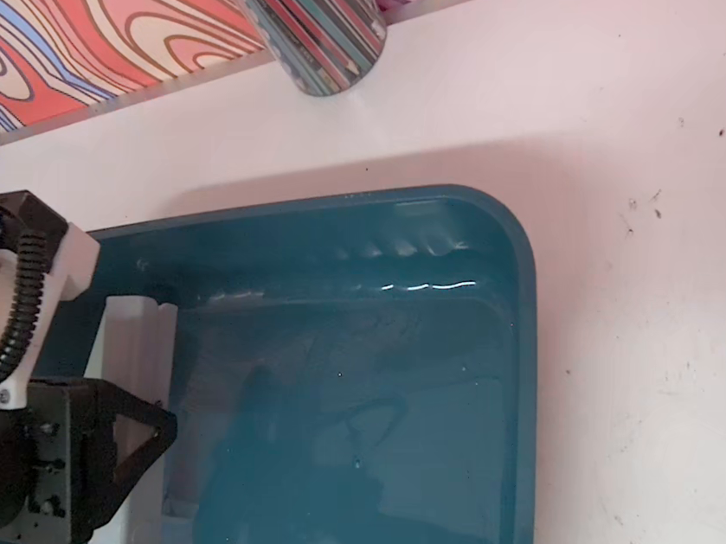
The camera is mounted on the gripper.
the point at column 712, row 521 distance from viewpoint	24.9 centimeters
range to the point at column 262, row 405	37.9 centimeters
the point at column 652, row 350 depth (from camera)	29.0 centimeters
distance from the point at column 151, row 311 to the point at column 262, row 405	8.8 centimeters
